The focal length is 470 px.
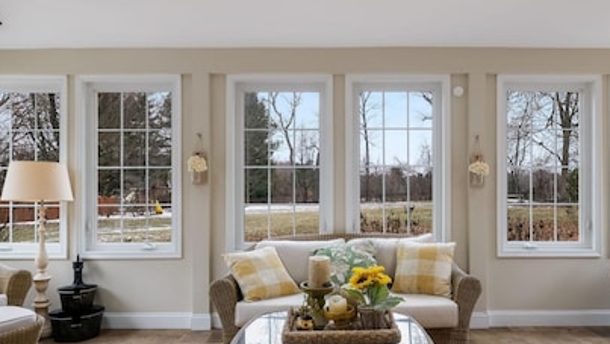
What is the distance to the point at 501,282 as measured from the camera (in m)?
4.08

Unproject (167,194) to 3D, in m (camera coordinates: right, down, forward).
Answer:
(-1.25, 0.22, 4.42)

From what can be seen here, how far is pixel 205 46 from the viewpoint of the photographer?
4271 mm

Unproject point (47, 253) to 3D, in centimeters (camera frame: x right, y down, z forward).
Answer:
(-226, 73, 430)

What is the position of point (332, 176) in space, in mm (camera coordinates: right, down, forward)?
(252, 47, 4225)

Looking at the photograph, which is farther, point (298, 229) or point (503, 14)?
point (298, 229)

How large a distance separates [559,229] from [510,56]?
164cm

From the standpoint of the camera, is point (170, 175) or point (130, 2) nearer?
point (130, 2)

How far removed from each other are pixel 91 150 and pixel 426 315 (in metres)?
3.28

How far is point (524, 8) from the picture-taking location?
3.62m

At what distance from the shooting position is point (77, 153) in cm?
435

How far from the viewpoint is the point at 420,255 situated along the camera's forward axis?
3.56 metres

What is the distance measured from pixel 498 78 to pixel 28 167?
3.99 m

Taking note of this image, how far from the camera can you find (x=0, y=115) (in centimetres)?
454

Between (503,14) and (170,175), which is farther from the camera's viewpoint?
(170,175)

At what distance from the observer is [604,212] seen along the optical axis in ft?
13.3

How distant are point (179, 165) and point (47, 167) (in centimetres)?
101

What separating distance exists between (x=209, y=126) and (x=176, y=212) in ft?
2.74

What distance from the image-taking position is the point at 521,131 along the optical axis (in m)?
4.28

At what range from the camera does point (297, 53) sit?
4249mm

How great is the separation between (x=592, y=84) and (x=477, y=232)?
172 cm
